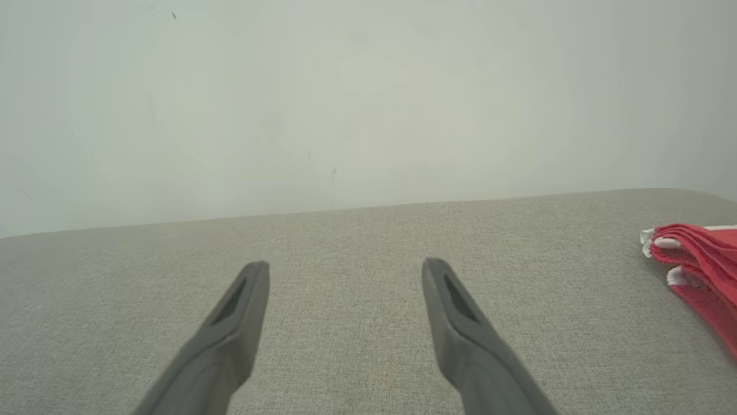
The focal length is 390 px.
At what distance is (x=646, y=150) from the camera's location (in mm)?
557

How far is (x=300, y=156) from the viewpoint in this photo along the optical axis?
2.015 ft

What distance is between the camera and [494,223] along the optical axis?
38.8 centimetres

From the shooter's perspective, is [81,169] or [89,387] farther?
[81,169]

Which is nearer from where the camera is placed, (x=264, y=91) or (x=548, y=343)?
(x=548, y=343)

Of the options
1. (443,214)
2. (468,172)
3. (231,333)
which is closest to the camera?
(231,333)

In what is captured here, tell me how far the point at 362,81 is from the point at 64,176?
0.556 m

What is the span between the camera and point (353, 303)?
0.287 meters

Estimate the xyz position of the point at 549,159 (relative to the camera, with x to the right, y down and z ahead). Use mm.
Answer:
(264, -69, 577)

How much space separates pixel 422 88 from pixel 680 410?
0.470 metres

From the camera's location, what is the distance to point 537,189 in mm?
595

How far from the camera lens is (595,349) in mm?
226

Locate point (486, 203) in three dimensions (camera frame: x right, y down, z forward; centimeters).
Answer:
(13.4, -0.4, 44.3)

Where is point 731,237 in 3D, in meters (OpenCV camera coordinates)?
(0.236, 0.019, 0.244)

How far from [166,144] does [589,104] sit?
63.6 cm

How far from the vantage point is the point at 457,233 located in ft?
1.230

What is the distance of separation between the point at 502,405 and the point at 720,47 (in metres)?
0.652

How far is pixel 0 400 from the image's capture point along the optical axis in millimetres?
234

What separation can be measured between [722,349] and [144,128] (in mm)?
733

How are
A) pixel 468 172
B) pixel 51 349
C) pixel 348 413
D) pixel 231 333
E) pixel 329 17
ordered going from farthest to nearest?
pixel 468 172, pixel 329 17, pixel 51 349, pixel 348 413, pixel 231 333

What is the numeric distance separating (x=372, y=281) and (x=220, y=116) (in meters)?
0.422

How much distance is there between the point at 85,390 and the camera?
0.235 metres

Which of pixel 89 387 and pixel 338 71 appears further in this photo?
pixel 338 71
